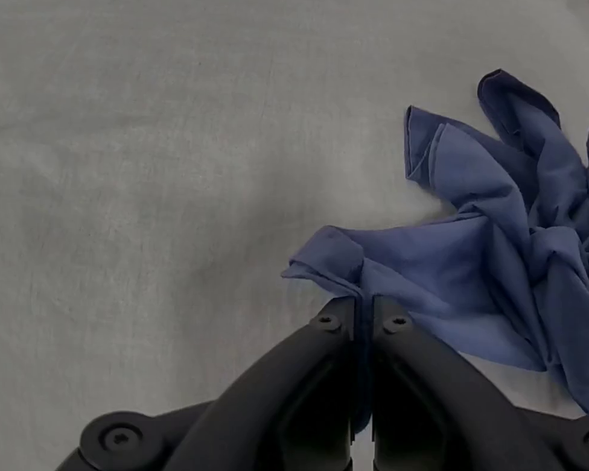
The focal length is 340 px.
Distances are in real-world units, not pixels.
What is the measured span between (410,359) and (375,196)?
0.521ft

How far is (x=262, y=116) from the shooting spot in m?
0.240

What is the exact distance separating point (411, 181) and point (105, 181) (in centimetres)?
21.1

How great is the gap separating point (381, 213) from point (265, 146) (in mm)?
91

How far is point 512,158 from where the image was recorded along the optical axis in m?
0.246

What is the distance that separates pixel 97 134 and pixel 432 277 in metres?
0.245

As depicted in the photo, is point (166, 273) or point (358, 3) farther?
point (358, 3)

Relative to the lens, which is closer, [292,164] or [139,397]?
[139,397]

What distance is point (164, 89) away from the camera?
24.0 cm

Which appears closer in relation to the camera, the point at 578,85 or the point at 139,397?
the point at 139,397

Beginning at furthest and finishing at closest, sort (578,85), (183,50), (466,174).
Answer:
(578,85), (183,50), (466,174)

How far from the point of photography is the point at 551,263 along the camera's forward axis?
0.573 ft

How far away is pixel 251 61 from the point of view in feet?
0.856

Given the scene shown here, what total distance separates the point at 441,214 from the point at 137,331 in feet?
0.672

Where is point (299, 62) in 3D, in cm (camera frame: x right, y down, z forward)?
(0.0, -14.6, 26.6)

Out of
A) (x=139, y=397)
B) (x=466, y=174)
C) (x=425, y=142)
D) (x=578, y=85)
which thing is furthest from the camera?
(x=578, y=85)

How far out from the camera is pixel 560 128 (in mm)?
273

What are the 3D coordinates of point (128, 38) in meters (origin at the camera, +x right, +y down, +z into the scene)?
(-0.162, -0.166, 0.258)

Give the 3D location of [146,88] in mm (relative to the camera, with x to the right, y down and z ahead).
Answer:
(-121, -107, 239)

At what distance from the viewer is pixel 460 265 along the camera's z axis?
19.5 centimetres

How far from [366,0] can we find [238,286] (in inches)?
13.34

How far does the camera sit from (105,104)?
0.230 m

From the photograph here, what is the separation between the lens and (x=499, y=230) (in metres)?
0.193
